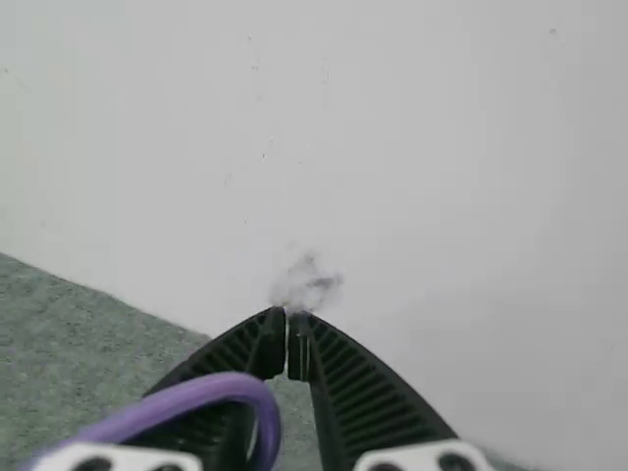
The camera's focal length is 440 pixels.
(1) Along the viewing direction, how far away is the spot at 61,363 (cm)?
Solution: 34.8 cm
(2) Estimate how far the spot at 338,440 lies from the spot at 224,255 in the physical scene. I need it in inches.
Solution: 11.3 in
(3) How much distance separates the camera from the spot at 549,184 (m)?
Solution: 0.269 m
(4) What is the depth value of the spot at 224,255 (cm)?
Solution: 35.6 cm
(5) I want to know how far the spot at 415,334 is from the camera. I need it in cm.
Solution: 33.7 cm
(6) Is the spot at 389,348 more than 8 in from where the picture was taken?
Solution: Yes
